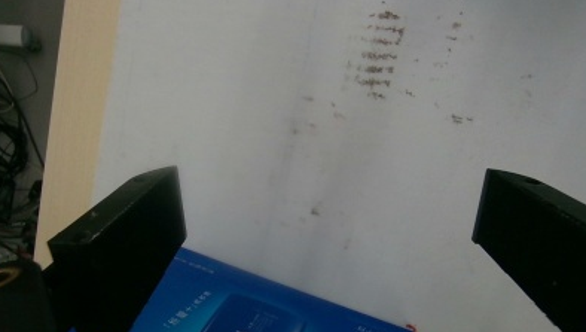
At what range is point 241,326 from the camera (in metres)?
0.234

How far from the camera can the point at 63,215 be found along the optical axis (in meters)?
0.393

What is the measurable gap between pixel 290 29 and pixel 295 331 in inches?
9.96

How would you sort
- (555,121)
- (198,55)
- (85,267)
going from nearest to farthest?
1. (85,267)
2. (555,121)
3. (198,55)

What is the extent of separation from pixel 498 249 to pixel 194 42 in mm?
309

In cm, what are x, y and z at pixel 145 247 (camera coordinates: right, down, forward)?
(-3.7, 2.0, 8.0)

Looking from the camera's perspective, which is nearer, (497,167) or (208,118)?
(497,167)

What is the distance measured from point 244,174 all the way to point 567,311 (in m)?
0.268

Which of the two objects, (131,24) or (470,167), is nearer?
(470,167)

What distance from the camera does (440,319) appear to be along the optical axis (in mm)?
277

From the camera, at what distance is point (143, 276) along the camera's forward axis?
0.261 ft

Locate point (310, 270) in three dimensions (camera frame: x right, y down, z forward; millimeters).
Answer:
(16, 98, 302)

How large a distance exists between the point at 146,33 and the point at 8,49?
1.288 m

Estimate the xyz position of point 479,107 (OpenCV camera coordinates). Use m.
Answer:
(0.151, -0.047, 0.259)

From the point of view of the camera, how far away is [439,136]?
0.878 feet

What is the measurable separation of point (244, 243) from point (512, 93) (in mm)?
266

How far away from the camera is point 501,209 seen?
0.083 m

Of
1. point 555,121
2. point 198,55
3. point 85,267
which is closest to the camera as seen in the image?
point 85,267

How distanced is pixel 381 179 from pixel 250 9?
19.5 cm

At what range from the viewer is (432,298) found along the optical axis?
0.278m

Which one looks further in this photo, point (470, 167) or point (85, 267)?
point (470, 167)

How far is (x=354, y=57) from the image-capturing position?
0.279m

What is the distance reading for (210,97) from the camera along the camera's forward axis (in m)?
0.314
